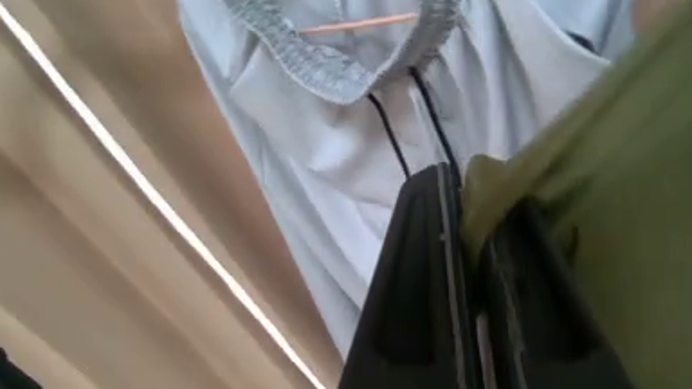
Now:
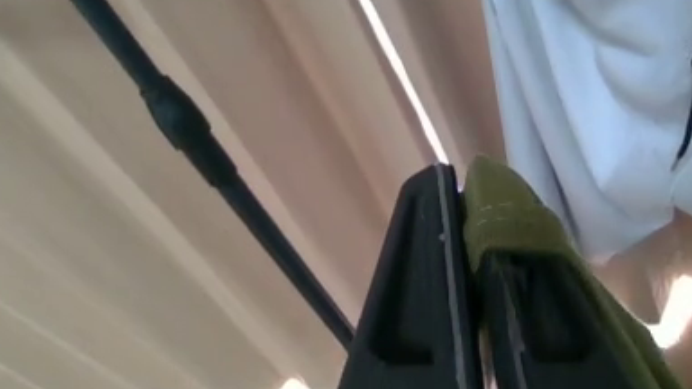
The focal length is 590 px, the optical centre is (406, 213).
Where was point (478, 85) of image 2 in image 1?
[278, 244]
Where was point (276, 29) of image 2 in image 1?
[71, 231]
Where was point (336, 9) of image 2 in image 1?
[127, 206]
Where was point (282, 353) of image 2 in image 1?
out of view
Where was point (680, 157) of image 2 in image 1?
hidden
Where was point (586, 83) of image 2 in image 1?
[359, 234]
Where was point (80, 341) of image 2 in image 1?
out of view
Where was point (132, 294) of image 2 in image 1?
out of view
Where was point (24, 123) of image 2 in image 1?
out of view
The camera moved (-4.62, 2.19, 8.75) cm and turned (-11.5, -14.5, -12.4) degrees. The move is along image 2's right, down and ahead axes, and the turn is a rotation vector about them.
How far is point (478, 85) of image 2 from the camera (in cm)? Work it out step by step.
In image 1: (278, 244)
Lens distortion: small
Corrected for the turn = (278, 244) rotated by (11.5, 14.5, 12.4) degrees = (437, 114)
Shift in x = 437 − 478 = -41 px
Pixels from centre = 437 − 406 = 31 px
Depth = (focal length × move right − pixels from centre × move ahead) ÷ shift = (590 × (-4.62) − 31 × 8.75) ÷ (-41) = (-2725.8 − 271.25) ÷ (-41) = -2997.05 ÷ (-41) = 73.1 cm
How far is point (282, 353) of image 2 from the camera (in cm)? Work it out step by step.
In image 1: out of view, so can't triangulate
Depth ≈ 114.3 cm
